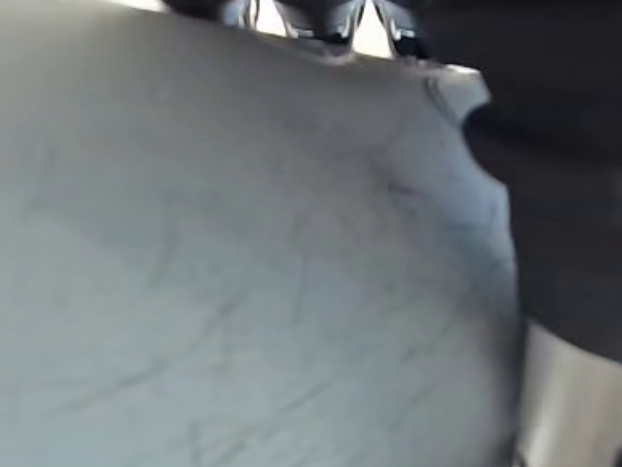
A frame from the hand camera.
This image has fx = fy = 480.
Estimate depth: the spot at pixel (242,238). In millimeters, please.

about 71 millimeters

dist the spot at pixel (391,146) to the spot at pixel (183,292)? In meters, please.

about 0.038 meters

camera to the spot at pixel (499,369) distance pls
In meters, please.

about 0.075 meters

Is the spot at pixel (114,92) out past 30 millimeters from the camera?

yes

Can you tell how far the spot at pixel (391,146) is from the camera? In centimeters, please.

about 7.8 centimeters

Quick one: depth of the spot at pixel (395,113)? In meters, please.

about 0.080 meters

